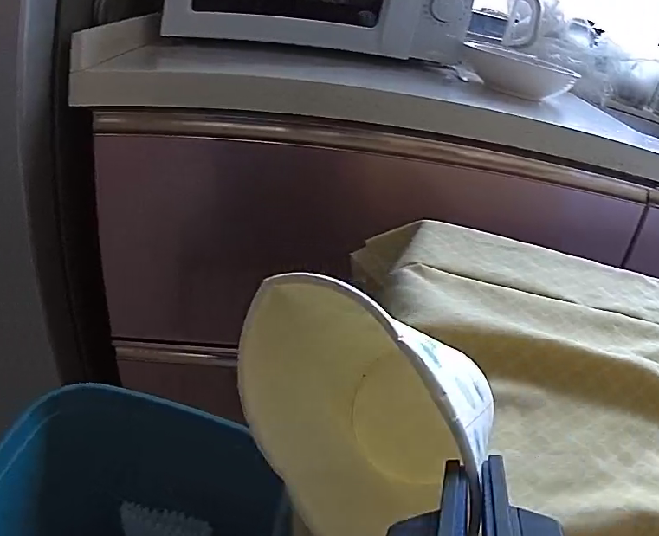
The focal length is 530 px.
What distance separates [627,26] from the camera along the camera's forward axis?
1118 millimetres

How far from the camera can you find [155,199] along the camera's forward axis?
0.627m

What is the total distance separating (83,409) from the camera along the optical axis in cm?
31.7

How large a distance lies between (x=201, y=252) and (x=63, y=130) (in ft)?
0.789

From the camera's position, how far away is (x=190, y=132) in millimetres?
586

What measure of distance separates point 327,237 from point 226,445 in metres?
0.382

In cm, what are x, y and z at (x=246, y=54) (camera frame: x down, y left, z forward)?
(-28.6, 12.5, 67.7)

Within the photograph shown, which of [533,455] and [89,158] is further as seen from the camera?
[89,158]

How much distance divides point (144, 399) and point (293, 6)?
60.0 cm

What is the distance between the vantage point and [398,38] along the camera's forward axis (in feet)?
2.338

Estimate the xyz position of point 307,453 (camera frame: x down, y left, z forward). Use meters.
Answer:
(0.054, 0.008, 0.151)

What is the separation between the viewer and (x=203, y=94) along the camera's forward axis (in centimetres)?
56.4

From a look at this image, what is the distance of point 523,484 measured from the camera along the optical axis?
223 mm

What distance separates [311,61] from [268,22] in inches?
4.33

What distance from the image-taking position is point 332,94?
57.0cm

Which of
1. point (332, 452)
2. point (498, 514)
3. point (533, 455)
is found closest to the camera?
point (498, 514)

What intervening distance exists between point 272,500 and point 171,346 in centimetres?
47.6

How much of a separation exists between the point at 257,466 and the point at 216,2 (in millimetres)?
657

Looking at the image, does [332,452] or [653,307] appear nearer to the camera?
[332,452]

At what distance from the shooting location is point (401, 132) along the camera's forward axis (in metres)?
0.597

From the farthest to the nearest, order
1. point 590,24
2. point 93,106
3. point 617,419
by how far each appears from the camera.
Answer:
1. point 590,24
2. point 93,106
3. point 617,419

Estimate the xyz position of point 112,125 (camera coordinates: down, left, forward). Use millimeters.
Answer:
(-171, 265, 580)

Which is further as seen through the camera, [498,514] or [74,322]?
[74,322]
